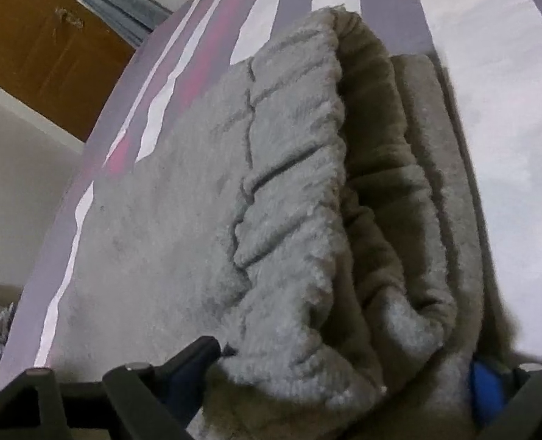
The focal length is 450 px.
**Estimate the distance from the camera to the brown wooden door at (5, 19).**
~204.9 centimetres

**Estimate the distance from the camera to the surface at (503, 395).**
~8.4 centimetres

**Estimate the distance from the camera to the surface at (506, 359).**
~10.7 centimetres

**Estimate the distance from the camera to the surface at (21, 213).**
~240.9 centimetres

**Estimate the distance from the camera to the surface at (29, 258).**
~235.2 centimetres

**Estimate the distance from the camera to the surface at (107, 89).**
~242.5 centimetres

